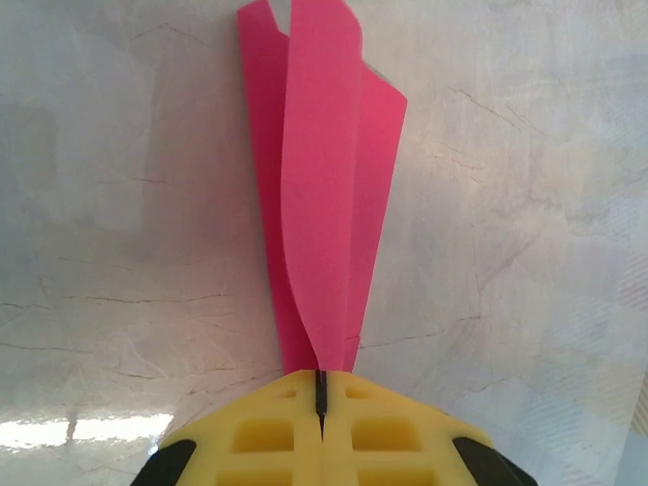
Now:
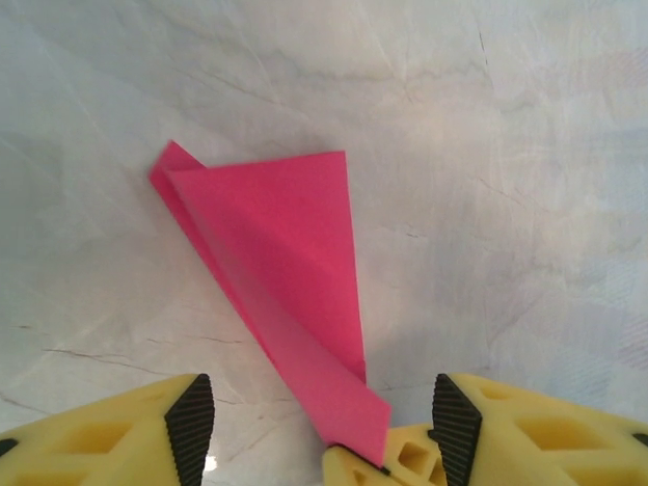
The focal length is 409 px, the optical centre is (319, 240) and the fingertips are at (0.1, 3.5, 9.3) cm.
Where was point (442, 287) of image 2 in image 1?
[422, 225]
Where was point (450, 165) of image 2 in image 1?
[426, 74]
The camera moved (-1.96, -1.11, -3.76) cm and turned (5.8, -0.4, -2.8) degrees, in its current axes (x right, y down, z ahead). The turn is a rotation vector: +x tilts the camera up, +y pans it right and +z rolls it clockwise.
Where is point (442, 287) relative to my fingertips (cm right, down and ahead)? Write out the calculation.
In image 1: (422, 225)
Lens distortion: small
With the camera's turn undone = (422, 225) rotated by (-5.8, 0.4, 2.8) degrees = (425, 272)
Parallax in x = 425 - 442 = -17 px
Pixels from centre = 425 - 319 = 106 px
Depth = (focal length · move right - pixels from centre · move ahead) / parallax = (409 · (-1.96) - 106 · (-3.76)) / (-17) = (-801.64 - (-398.56)) / (-17) = -403.08 / (-17) = 23.7 cm
Right of the camera = (x - centre x) · depth / focal length = (442 - 319) · 23.7 / 409 = 7.1 cm
Down from the camera = (y - centre y) · depth / focal length = (287 - 240) · 23.7 / 409 = 2.7 cm
Offset = (right, down, depth) - fingertips = (7.1, 2.7, 23.7) - (0.1, 3.5, 9.3) = (7.0, -0.8, 14.4) cm
Between the fingers? no
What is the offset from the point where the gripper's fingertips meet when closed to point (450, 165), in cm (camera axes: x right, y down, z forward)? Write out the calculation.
In image 1: (426, 74)
Lens distortion: small
With the camera's turn undone = (426, 74) rotated by (-5.8, 0.4, 2.8) degrees = (432, 125)
Parallax in y = 125 - 165 = -40 px
Pixels from centre = 125 - 240 = -115 px
Depth = (focal length · move down - pixels from centre · move ahead) / parallax = (409 · (-1.11) - (-115) · (-3.76)) / (-40) = (-453.99 - 432.4) / (-40) = -886.39 / (-40) = 22.2 cm
Right of the camera = (x - centre x) · depth / focal length = (450 - 319) · 22.2 / 409 = 7.1 cm
Down from the camera = (y - centre y) · depth / focal length = (165 - 240) · 22.2 / 409 = -4.1 cm
Offset = (right, down, depth) - fingertips = (7.1, -4.1, 22.2) - (0.1, 3.5, 9.3) = (7.0, -7.6, 12.9) cm
Between the fingers? no
